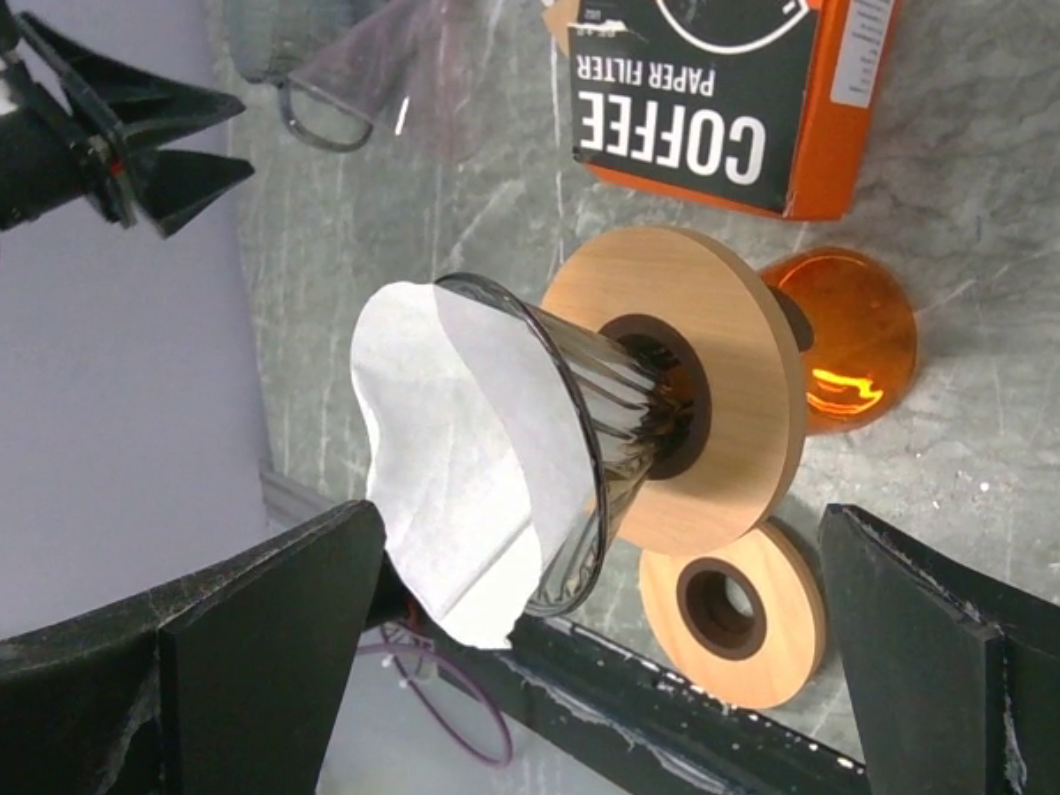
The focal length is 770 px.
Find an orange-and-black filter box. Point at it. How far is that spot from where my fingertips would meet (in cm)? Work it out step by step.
Where the fingertips would meet: at (600, 517), depth ~ 14.9 cm
Orange-and-black filter box: at (723, 87), depth ~ 32.5 cm
Ahead = object depth - fingertip depth = 32.5 - 14.9 = 17.6 cm
Right of the fingertips ~ 4.5 cm
Down from the fingertips ~ -16.0 cm
Straight-line distance = sqrt(ahead**2 + right**2 + down**2) = sqrt(17.6**2 + 4.5**2 + (-16.0)**2) = 24.2 cm
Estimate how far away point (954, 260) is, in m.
0.33
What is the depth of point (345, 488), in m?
0.77
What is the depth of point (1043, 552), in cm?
33.2
